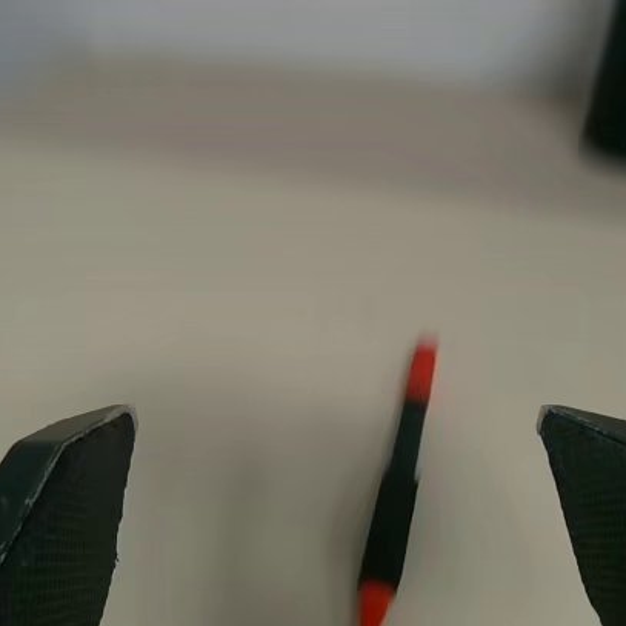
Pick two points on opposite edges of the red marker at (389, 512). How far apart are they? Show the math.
Physical span ≈ 1.2 cm
Endpoints: (374, 509), (411, 517)
Apparent span = sqrt((411 - 374)^2 + (517 - 509)^2) = 38 px
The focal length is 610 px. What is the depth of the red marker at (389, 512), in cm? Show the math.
Depth = focal length * physical span / apparent span = 610 * 1.2 / 38 = 19.3 cm
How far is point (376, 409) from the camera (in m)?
0.241
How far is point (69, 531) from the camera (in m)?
0.073
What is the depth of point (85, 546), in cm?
7.9
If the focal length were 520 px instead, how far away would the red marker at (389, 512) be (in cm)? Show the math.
Depth = focal length * physical span / apparent span = 520 * 1.2 / 38 = 16.4 cm
